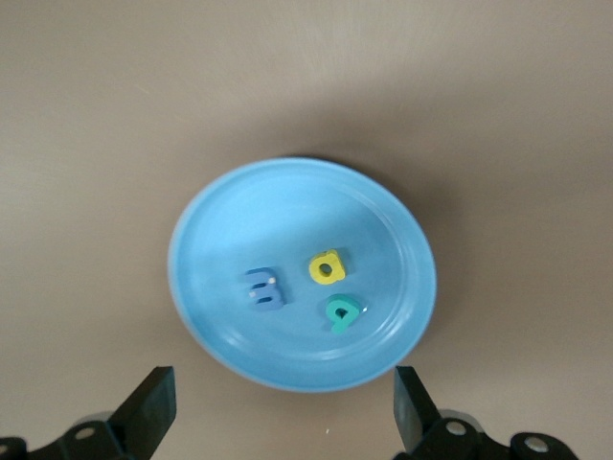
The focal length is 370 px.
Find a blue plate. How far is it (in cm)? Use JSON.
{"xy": [220, 240], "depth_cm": 28.2}
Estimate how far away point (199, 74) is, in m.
0.25
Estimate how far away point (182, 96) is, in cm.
25.3
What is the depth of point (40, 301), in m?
0.33
